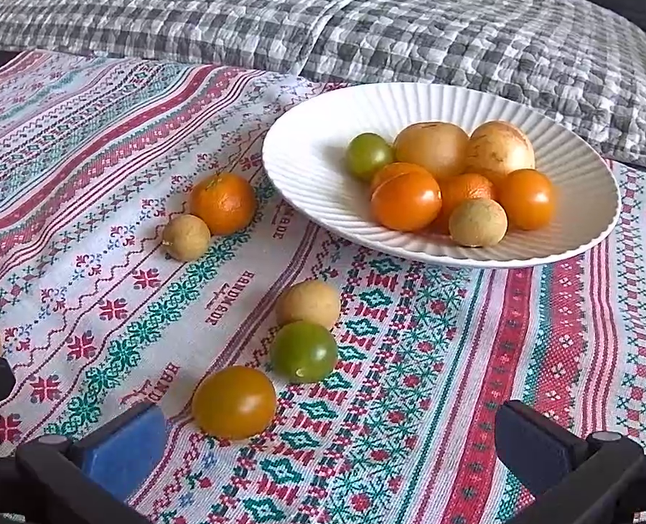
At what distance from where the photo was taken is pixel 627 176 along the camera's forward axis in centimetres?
33.1

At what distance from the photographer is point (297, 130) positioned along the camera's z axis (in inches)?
13.12

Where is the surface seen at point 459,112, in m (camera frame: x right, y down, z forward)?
(0.100, -0.111, 0.374)

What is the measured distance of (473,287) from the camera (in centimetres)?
26.4

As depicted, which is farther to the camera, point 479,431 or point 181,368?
point 181,368

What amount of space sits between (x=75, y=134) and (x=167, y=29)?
0.580 feet

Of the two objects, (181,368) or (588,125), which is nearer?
(181,368)

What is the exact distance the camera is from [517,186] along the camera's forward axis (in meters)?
0.267

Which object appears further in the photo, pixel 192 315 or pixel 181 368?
pixel 192 315

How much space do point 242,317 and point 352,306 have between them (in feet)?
0.179

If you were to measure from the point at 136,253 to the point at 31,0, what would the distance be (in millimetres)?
634

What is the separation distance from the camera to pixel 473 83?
0.417 metres

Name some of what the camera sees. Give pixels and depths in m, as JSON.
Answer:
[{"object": "white ribbed plate", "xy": [304, 169], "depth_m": 0.308}, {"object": "green fruit", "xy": [304, 351], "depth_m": 0.217}, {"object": "orange-yellow fruit", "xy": [234, 402], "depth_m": 0.191}, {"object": "mandarin", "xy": [222, 202], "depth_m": 0.290}]

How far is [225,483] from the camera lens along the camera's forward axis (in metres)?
0.188

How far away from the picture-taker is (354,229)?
25.3 cm

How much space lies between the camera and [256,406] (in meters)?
0.192

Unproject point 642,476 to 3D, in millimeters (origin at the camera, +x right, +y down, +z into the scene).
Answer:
(54, 36, 74)

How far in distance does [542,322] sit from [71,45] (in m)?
0.601
